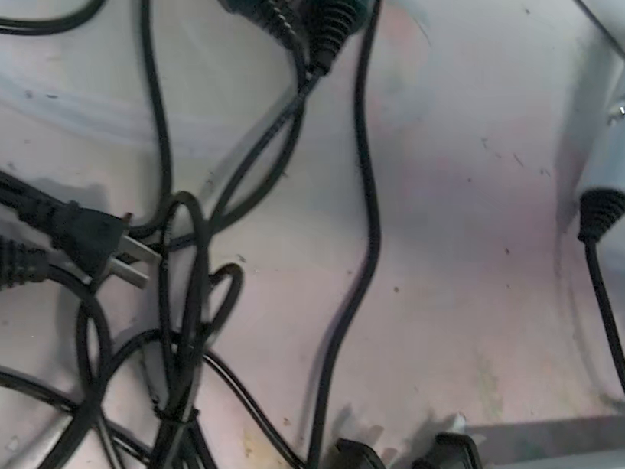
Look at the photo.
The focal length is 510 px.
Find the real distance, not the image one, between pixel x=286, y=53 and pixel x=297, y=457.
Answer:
17.7 centimeters
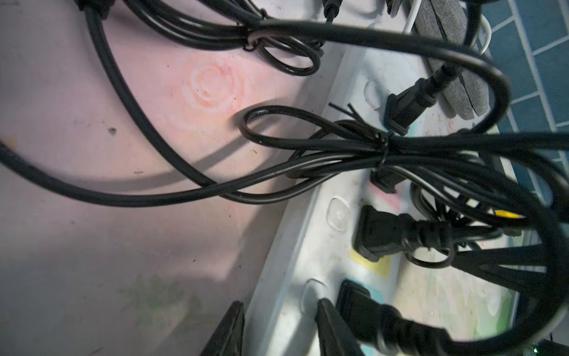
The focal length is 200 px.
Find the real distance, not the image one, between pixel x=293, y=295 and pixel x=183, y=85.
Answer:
10.8 centimeters
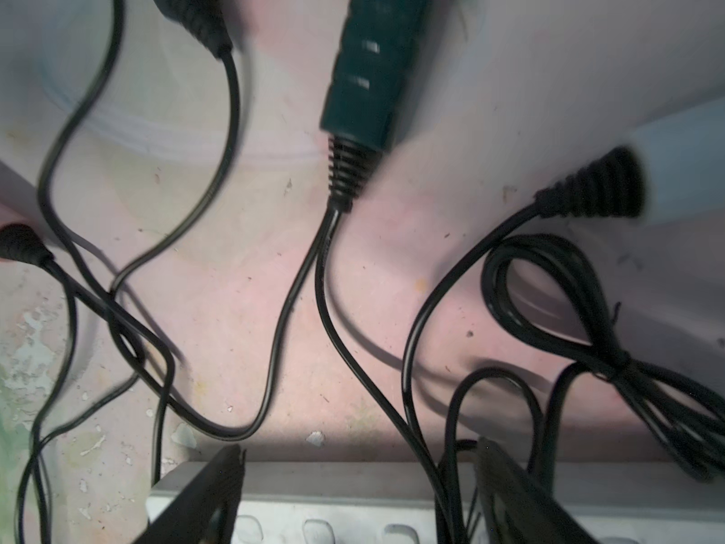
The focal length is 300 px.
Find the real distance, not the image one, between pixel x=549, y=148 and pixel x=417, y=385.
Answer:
12.0 centimeters
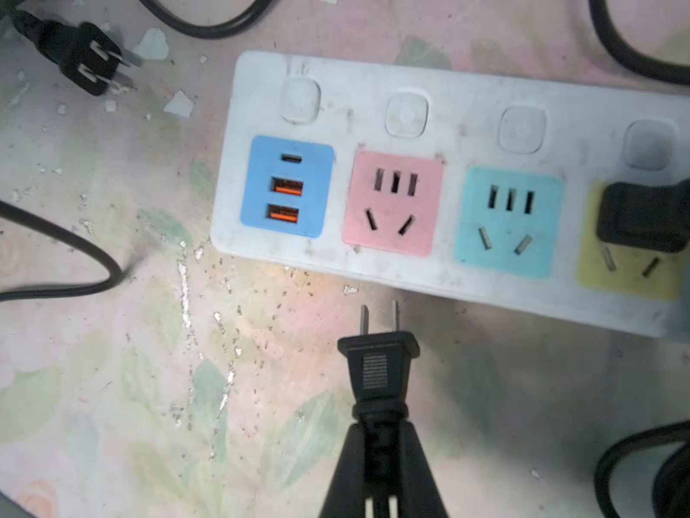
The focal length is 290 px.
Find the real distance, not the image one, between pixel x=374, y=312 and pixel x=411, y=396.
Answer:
4.0 centimeters
